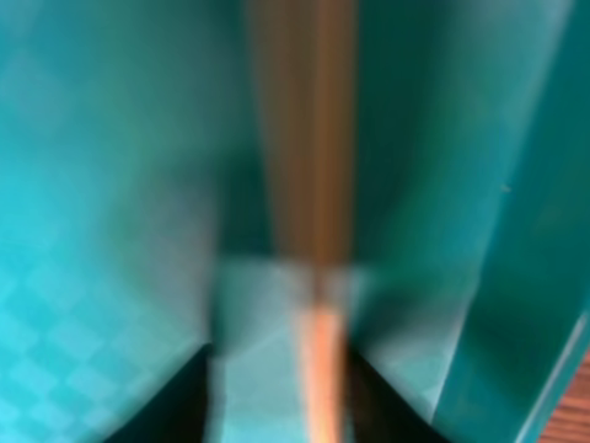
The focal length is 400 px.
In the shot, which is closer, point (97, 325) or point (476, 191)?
point (476, 191)

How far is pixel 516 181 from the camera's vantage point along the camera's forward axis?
71 mm

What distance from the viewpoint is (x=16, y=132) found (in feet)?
0.244

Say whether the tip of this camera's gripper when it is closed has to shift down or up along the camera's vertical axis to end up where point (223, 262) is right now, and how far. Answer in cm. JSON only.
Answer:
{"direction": "up", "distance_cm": 2.6}

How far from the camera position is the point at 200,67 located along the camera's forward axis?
2.59 inches

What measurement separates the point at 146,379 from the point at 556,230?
10.1 cm

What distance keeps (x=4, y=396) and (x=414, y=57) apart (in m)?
0.144

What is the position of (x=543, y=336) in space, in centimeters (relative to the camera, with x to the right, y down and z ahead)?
(4.4, 2.1, 7.3)

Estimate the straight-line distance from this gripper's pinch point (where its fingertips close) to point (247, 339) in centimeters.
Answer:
0.9

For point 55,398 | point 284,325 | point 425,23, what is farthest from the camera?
point 55,398

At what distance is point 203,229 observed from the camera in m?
0.081

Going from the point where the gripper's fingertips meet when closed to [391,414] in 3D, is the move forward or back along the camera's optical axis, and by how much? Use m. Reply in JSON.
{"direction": "back", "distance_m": 0.032}

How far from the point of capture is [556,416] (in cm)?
10.4

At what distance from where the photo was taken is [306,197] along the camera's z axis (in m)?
0.077

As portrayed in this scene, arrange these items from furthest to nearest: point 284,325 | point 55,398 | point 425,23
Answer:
point 55,398, point 284,325, point 425,23

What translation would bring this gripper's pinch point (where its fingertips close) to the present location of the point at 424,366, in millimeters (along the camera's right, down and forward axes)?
(35, 0, 1)

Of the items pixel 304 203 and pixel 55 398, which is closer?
pixel 304 203

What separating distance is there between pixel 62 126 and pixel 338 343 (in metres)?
0.075

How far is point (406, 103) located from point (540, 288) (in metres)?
0.040

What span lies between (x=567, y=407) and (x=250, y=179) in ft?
0.321

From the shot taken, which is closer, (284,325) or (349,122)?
(349,122)

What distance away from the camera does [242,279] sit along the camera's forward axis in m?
0.087

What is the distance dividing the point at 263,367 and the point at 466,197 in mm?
63

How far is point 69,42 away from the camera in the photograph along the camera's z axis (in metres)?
0.065

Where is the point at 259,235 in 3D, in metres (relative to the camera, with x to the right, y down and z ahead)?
(-0.007, 0.003, 0.081)

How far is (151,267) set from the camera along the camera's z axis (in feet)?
0.287

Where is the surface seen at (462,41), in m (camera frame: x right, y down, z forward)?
(0.026, -0.028, 0.062)
